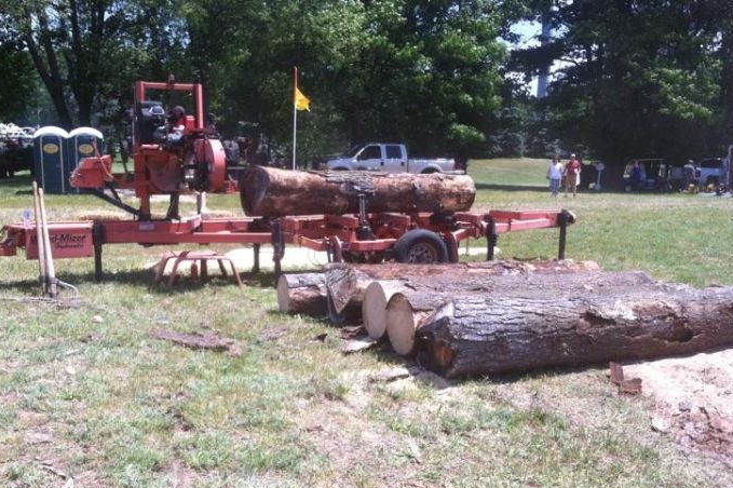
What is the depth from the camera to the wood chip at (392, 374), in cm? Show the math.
Opposite edges: (369, 380), (410, 371)
True size across the view ≈ 30.9 cm
Size in the image = sqrt((410 - 369)^2 + (380 - 371)^2) = 42 px
Focal length ≈ 810 px
Depth = focal length * true size / size in the image = 810 * 30.9 / 42 = 595.9 cm
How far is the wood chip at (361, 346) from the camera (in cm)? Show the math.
Opposite edges: (341, 349), (377, 342)
True size across the view ≈ 30.5 cm
Size in the image = sqrt((377 - 341)^2 + (349 - 342)^2) = 37 px
Depth = focal length * true size / size in the image = 810 * 30.5 / 37 = 667.7 cm
